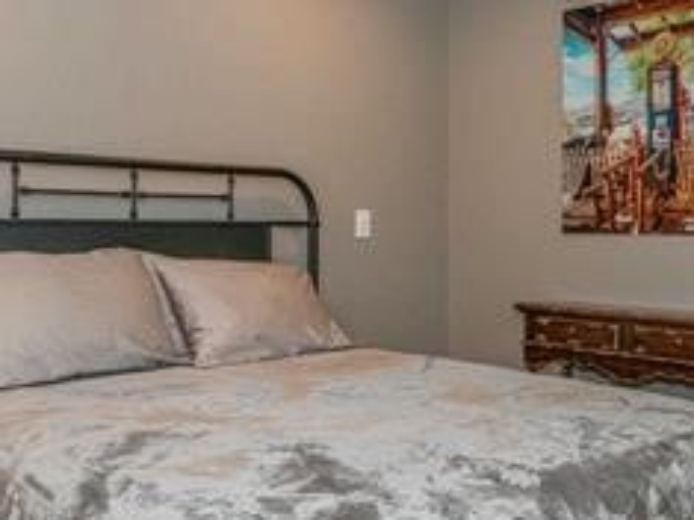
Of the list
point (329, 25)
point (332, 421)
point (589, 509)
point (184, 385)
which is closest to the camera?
point (589, 509)

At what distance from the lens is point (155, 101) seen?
3.47 metres

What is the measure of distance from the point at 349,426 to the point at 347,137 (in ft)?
7.56

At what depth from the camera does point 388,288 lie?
431 centimetres

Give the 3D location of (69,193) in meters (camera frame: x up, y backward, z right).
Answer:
(0.24, -3.30, -0.98)

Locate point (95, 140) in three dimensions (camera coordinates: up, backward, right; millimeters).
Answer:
(442, -3326, -892)

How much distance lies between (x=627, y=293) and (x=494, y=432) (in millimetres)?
2040

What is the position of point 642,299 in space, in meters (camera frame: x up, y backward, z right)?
(-0.18, -3.68, 1.33)

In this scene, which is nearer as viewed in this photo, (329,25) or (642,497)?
(642,497)

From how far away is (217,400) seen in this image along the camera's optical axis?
237 cm

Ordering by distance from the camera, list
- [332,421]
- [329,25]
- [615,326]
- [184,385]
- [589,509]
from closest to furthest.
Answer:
[589,509], [332,421], [184,385], [615,326], [329,25]

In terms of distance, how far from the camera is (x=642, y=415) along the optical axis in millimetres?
2059

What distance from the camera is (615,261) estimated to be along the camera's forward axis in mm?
3774

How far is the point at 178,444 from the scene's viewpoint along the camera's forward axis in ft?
6.26

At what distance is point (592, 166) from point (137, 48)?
2.00 m

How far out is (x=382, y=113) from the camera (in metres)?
4.26

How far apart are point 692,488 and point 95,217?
2364 millimetres

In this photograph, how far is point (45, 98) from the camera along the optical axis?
3.21 metres

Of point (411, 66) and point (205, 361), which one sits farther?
point (411, 66)

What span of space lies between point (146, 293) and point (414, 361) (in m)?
0.92

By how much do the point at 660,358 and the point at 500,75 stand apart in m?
1.76

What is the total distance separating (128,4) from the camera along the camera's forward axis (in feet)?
11.1
